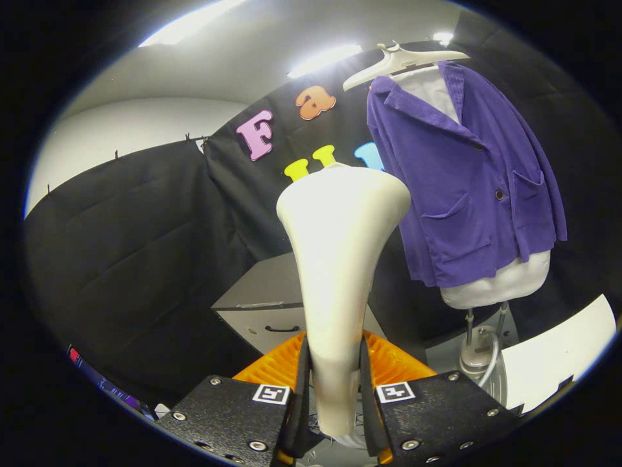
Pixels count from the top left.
> Quick one: depth of the garment steamer at 338,259 (metres)? Round it.
0.11
> What's the z-distance of the purple corduroy jacket at 468,189 from the camera (metres)? Round it.
0.35
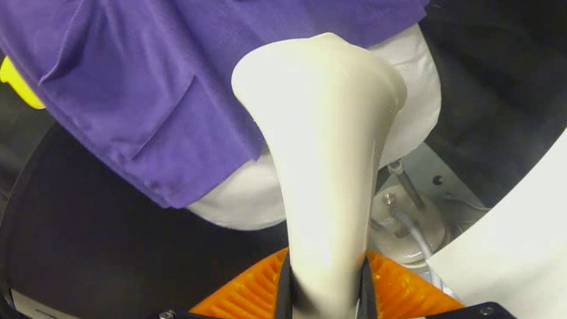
> Quick one: depth of the white mannequin torso at 415,94 (metres)? Round it.
0.24
> What's the z-distance of pixel 471,71 from the camera (metres)? Round it.
0.66
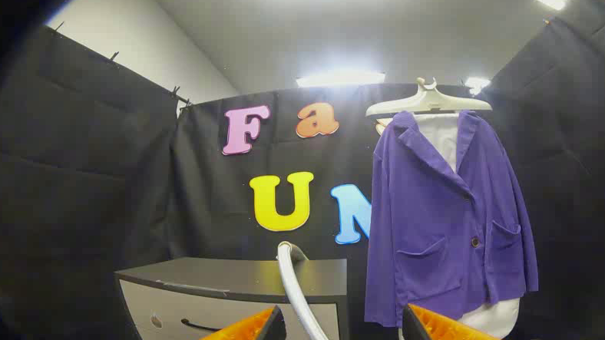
> Quick one: depth of the purple jacket at 445,224 (metres)? Round it.
0.48
> What's the z-distance of pixel 276,52 from the camera (metres)? Round it.
2.52
